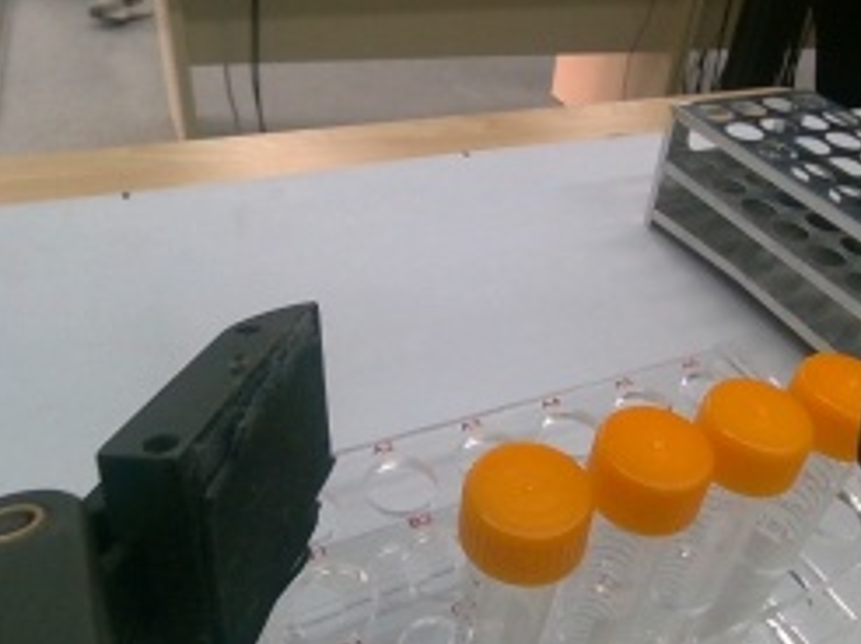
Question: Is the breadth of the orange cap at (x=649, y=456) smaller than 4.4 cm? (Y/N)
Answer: Y

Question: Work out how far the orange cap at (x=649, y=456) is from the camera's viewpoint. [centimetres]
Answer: 13 cm

